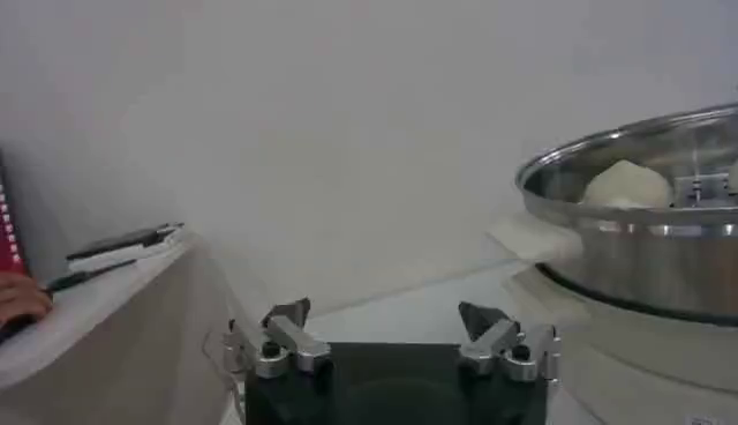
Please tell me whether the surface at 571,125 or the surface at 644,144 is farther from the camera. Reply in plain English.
Depth comparison of the surface at 571,125 and the surface at 644,144: the farther is the surface at 571,125.

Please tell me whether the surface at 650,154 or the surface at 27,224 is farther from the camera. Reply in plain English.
Depth comparison of the surface at 650,154 and the surface at 27,224: the farther is the surface at 27,224.

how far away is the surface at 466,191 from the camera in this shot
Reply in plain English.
The camera is separated from the surface at 466,191 by 68.5 centimetres.

